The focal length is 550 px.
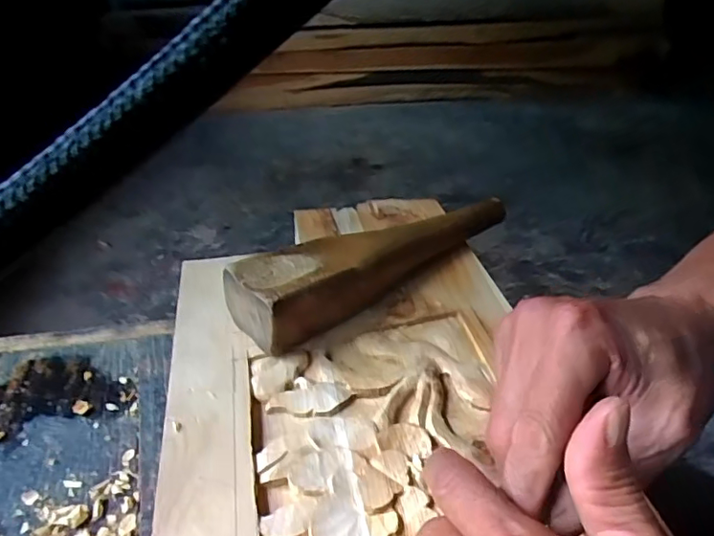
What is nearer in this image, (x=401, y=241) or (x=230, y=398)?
(x=230, y=398)

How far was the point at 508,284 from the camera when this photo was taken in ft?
4.63

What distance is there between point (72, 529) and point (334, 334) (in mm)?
199

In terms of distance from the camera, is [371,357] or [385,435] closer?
[385,435]

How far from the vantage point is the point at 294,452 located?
1.017ft

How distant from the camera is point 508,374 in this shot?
0.802 ft

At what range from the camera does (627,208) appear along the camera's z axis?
1.95 metres

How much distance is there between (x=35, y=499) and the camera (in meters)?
0.34

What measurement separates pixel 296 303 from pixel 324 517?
5.31 inches

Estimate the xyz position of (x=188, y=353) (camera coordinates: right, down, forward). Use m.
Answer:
(-0.116, 0.059, 0.375)

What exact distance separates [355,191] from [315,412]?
5.045 ft

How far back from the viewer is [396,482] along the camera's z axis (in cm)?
29.7

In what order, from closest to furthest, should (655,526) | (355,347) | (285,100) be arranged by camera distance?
(655,526), (355,347), (285,100)

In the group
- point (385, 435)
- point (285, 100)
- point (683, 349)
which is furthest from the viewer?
point (285, 100)

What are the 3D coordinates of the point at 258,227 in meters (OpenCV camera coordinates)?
(-0.286, -0.119, 1.591)

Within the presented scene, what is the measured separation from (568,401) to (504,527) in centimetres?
5.5

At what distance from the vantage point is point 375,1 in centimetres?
259.9

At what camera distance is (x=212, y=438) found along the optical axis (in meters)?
0.32

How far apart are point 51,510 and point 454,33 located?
2.76 meters

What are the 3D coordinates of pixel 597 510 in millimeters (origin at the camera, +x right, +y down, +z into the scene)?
(80, 81, 182)

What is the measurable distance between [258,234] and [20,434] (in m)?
1.20

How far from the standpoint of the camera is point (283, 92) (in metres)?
2.60
